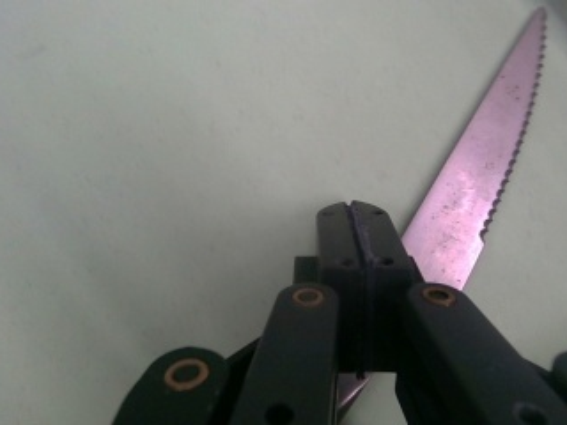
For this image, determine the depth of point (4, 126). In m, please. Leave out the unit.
0.126

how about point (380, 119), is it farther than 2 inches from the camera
yes

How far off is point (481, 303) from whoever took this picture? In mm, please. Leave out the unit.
107

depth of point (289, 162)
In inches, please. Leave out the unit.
4.6

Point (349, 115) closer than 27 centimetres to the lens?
yes

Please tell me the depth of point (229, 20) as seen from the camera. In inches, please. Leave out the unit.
4.8

